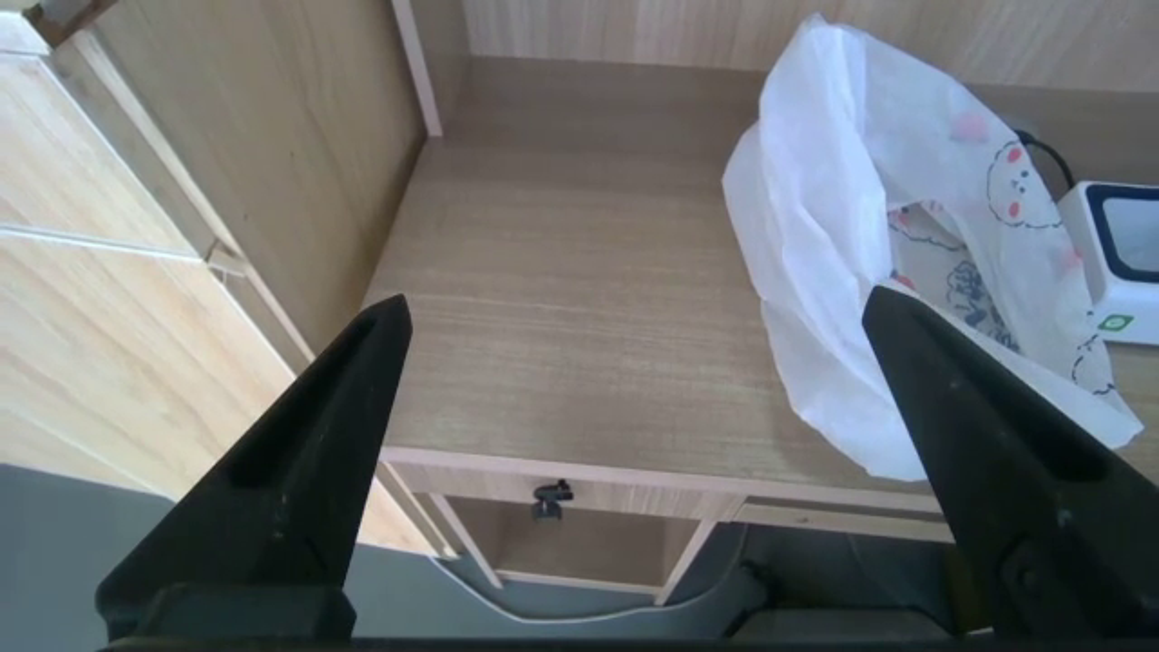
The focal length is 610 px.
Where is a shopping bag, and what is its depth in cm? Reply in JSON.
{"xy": [852, 272], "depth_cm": 38.3}
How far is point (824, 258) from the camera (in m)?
0.390
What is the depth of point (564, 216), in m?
0.533
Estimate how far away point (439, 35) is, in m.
0.557
